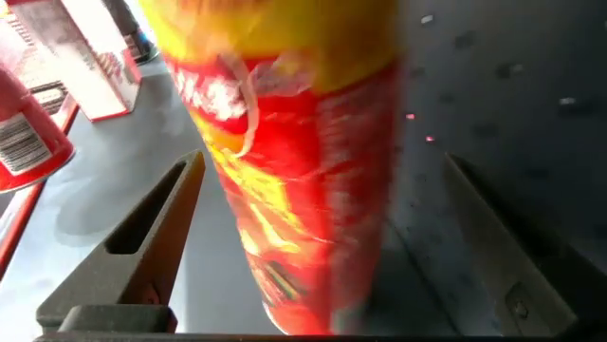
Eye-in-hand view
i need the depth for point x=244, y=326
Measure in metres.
0.207 m
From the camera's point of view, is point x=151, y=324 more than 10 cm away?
no
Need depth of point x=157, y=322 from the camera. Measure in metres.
0.062 m
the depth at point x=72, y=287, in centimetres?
6.8 cm
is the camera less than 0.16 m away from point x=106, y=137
no
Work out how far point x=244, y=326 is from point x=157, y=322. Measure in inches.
6.4 in
